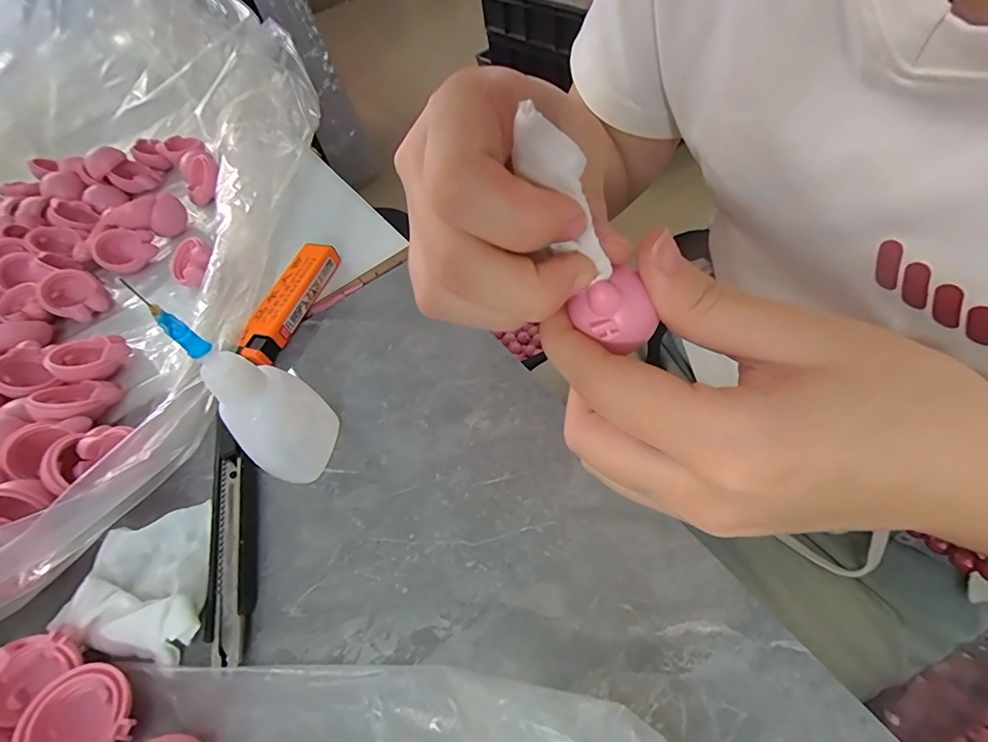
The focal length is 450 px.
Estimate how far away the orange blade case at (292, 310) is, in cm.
24.8
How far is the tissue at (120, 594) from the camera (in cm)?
16.9
